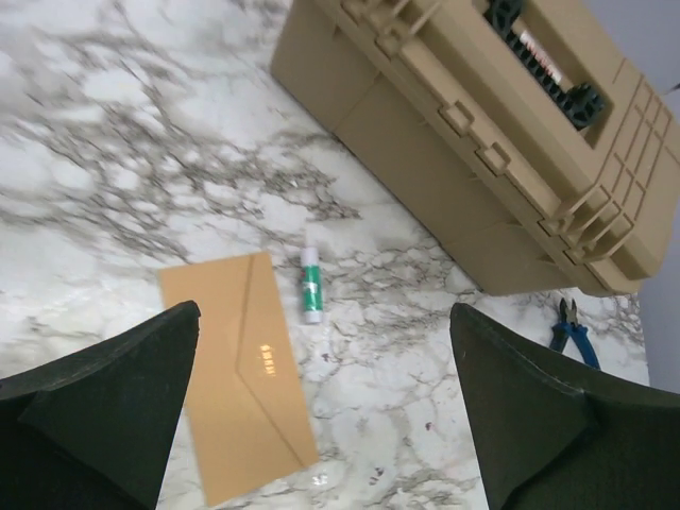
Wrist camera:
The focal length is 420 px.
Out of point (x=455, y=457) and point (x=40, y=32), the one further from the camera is point (x=455, y=457).
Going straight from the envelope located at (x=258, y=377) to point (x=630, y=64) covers 50.8 cm.
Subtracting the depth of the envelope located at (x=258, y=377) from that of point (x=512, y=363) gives -31.4 cm.
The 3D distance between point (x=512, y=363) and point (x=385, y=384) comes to 39.5 cm.
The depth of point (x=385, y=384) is 47.3 cm.
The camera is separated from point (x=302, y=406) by 42.2 cm.
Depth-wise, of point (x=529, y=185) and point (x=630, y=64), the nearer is point (x=529, y=185).
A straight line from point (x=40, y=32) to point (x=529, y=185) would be 47.9 cm long.
